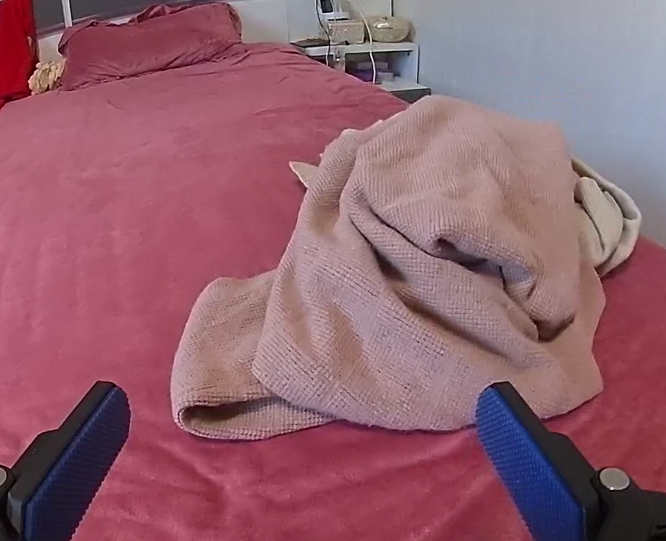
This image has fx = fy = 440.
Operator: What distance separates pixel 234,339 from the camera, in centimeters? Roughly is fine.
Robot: It's roughly 36 centimeters from the lens.
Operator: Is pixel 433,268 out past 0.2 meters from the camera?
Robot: yes
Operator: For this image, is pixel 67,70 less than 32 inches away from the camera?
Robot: no
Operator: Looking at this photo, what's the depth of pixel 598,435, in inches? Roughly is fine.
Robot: 12 inches or so.
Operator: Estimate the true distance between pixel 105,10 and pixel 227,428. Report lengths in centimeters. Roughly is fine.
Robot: Around 180 centimeters, point to point.
